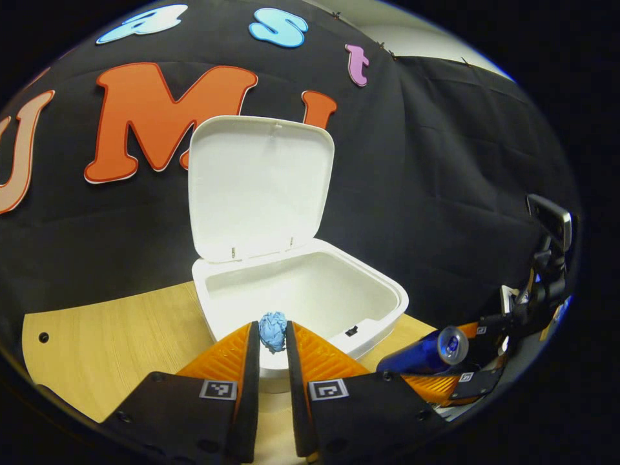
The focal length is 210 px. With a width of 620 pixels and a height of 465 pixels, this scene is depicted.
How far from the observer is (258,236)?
0.923 ft

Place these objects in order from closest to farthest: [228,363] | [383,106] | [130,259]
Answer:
[228,363] → [130,259] → [383,106]

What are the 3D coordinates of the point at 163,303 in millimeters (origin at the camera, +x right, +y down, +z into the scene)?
(-401, 231, 433)

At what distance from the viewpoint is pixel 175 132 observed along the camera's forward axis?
1.031ft

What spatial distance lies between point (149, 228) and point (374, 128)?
873mm

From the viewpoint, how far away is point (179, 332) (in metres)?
0.372

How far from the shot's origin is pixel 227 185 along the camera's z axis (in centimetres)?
21.9

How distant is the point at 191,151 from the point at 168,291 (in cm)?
51.8

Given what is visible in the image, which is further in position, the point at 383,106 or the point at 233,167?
the point at 383,106

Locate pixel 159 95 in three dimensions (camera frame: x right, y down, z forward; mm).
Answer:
(-281, -325, 235)

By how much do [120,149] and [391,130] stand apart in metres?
0.919

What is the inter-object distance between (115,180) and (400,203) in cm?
95.0

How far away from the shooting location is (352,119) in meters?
0.660

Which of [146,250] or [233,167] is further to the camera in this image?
[146,250]

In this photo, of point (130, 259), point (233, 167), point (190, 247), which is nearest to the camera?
point (233, 167)

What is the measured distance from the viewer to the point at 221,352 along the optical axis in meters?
0.088

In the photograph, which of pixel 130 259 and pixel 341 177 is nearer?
pixel 130 259

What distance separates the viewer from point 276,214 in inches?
11.13

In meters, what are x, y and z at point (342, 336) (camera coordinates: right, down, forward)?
(0.034, 0.106, 0.165)

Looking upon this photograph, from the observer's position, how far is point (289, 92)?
1.476 feet

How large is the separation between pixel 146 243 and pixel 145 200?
12.2cm

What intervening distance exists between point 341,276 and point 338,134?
1.897ft

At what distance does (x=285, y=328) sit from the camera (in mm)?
129
